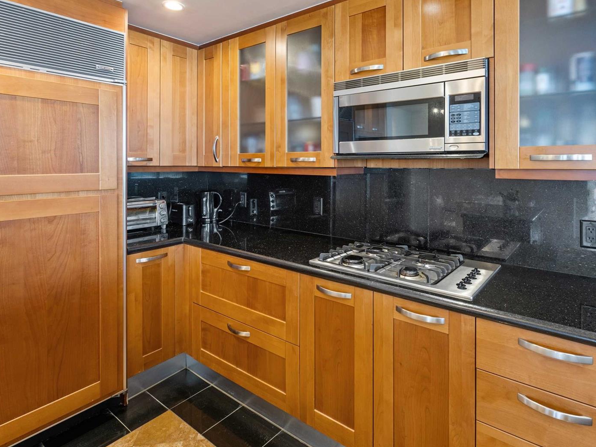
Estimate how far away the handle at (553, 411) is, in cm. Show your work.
Endpoints: (517, 399), (592, 425)
True span ≈ 24.0 cm
Apparent span = √((592 − 517)² + (425 − 399)²) = 79 px
Focal length ≈ 340 px
Depth = focal length × true span / apparent span = 340 × 24.0 / 79 = 103.3 cm
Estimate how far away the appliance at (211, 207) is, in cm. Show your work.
Endpoints: (209, 191), (209, 223)
True span ≈ 27.0 cm
Apparent span = 223 − 191 = 32 px
Depth = focal length × true span / apparent span = 340 × 27.0 / 32 = 286.9 cm
